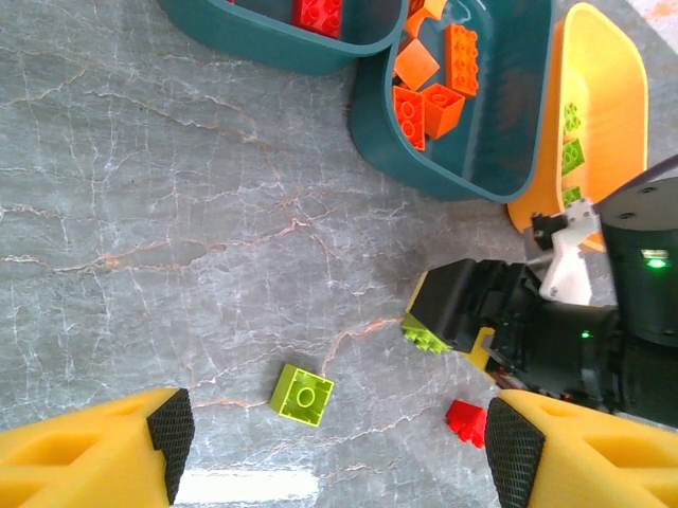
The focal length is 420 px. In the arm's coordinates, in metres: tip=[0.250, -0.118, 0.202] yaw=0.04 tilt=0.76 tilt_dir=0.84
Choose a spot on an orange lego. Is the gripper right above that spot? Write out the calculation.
Orange lego: pixel (462, 52)
Going straight down, the gripper lands at: (169, 331)
Offset right in the picture ≈ 0.253 m
Offset up in the picture ≈ 0.241 m
Picture right, in the arm's axes = (cos(yaw), sin(yaw)) = (cos(0.04), sin(0.04)) = (0.999, 0.040)
Picture up, in the arm's axes = (-sin(yaw), cos(yaw)) = (-0.040, 0.999)
Move = offset right × picture right + offset up × picture up = 0.253 × (0.999, 0.040) + 0.241 × (-0.040, 0.999) = (0.243, 0.251) m
New position = tip + move = (0.250, -0.118) + (0.243, 0.251) = (0.493, 0.133) m
Distance to move = √(0.243² + 0.251²) = 0.349 m
Lined up (within 0.02 m)? 0.349 ≥ 0.02, so no
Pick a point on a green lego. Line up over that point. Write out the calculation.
Green lego: pixel (302, 392)
Going straight down, the gripper lands at: (169, 331)
Offset right in the picture ≈ 0.084 m
Offset up in the picture ≈ -0.046 m
Picture right, in the arm's axes = (cos(yaw), sin(yaw)) = (cos(0.04), sin(0.04)) = (0.999, 0.040)
Picture up, in the arm's axes = (-sin(yaw), cos(yaw)) = (-0.040, 0.999)
Move = offset right × picture right + offset up × picture up = 0.084 × (0.999, 0.040) + (-0.046) × (-0.040, 0.999) = (0.086, -0.043) m
New position = tip + move = (0.250, -0.118) + (0.086, -0.043) = (0.336, -0.161) m
Distance to move = √(0.086² + (-0.043)²) = 0.096 m
Lined up before moving (within 0.02 m)? 0.096 ≥ 0.02, so no
